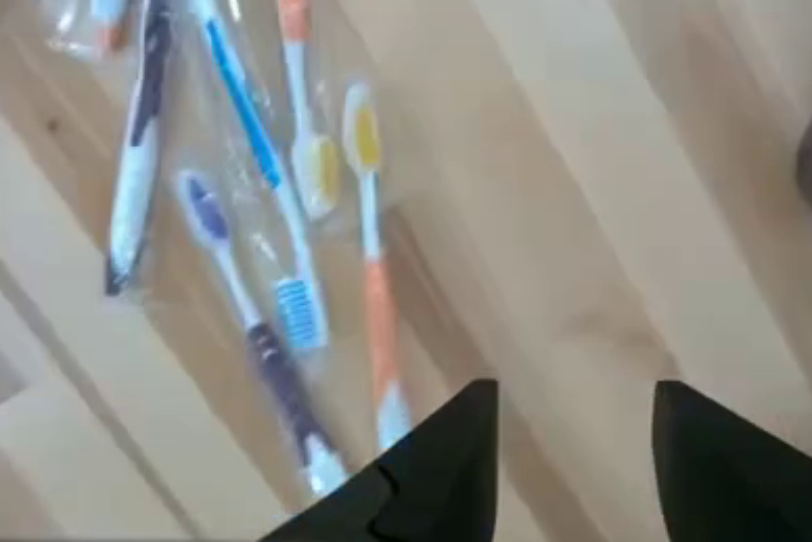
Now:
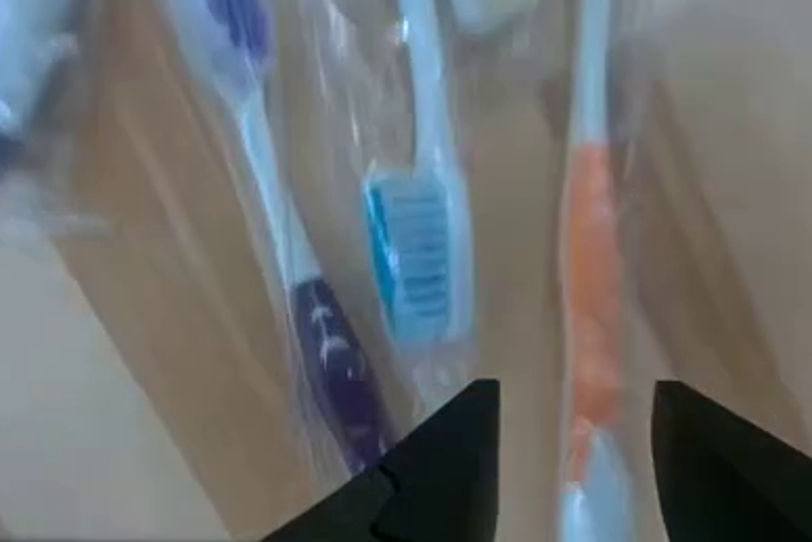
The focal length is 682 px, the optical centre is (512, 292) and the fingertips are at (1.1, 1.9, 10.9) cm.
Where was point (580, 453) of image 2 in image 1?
[382, 392]
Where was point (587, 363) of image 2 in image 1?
[381, 352]
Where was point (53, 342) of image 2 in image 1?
[149, 359]
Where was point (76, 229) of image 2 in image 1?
[154, 309]
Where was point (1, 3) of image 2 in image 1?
[119, 225]
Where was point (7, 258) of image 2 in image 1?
[128, 324]
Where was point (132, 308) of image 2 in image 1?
[181, 341]
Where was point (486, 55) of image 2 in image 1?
[321, 226]
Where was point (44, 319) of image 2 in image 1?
[145, 349]
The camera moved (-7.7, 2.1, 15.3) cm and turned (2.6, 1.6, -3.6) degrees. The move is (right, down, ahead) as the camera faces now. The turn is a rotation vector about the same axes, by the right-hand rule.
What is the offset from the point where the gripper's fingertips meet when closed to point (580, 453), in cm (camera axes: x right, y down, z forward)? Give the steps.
Same point in image 1: (382, 392)
Lens distortion: small
Corrected for the turn = (382, 392) rotated by (-2.6, -1.6, 3.6) degrees = (354, 415)
Disparity in x = 354 - 580 = -226 px
Pixels from centre = 354 - 512 = -158 px
Depth = (focal length × move right - pixels from centre × move ahead) / disparity = (682 × (-7.7) - (-158) × 15.3) / (-226) = (-5251.4 - (-2417.4)) / (-226) = -2834 / (-226) = 12.5 cm
Right of the camera = (x - centre x) × depth / focal length = (580 - 512) × 12.5 / 682 = 1.2 cm
Down from the camera = (y - centre y) × depth / focal length = (453 - 292) × 12.5 / 682 = 3.0 cm
Offset = (right, down, depth) - fingertips = (1.2, 3.0, 12.5) - (1.1, 1.9, 10.9) = (0.1, 1.1, 1.6) cm
If I closed now, would that point be between the fingertips? maybe
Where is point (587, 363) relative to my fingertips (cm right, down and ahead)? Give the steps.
Same point in image 1: (381, 352)
Lens distortion: small
Corrected for the turn = (381, 352) rotated by (-2.6, -1.6, 3.6) degrees = (356, 375)
Disparity in x = 356 - 587 = -231 px
Pixels from centre = 356 - 512 = -156 px
Depth = (focal length × move right - pixels from centre × move ahead) / disparity = (682 × (-7.7) - (-156) × 15.3) / (-231) = (-5251.4 - (-2386.8)) / (-231) = -2864.6 / (-231) = 12.4 cm
Right of the camera = (x - centre x) × depth / focal length = (587 - 512) × 12.4 / 682 = 1.4 cm
Down from the camera = (y - centre y) × depth / focal length = (363 - 292) × 12.4 / 682 = 1.3 cm
Offset = (right, down, depth) - fingertips = (1.4, 1.3, 12.4) - (1.1, 1.9, 10.9) = (0.3, -0.6, 1.5) cm
If I closed now, would that point be between the fingertips? no
